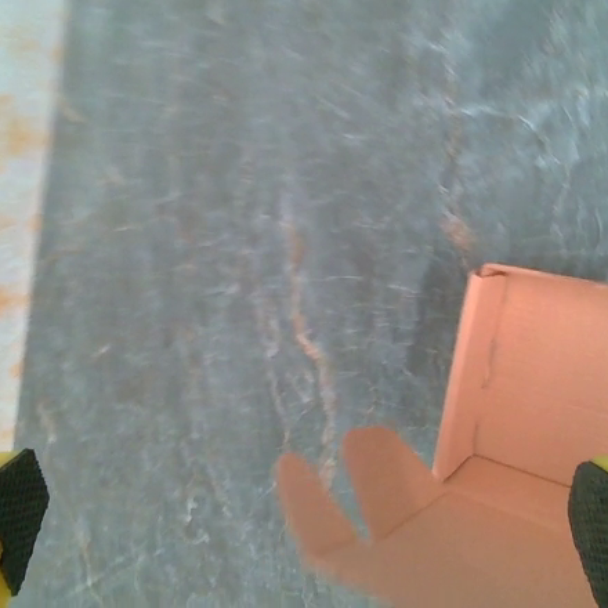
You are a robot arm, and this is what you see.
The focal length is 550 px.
Compute the lateral displacement of the cardboard at x=575, y=372 from the center of the fingertips. (in centimeters) Reply in plain English. Answer: The side-to-side move that centers the gripper on the cardboard at x=575, y=372 is 12.7 cm right.
Looking down the gripper's axis, how far ahead of the tips is the cardboard at x=575, y=372? (in centimeters) Reply in plain English. Answer: To be level with the cardboard at x=575, y=372, the gripper must still advance 14.4 cm.
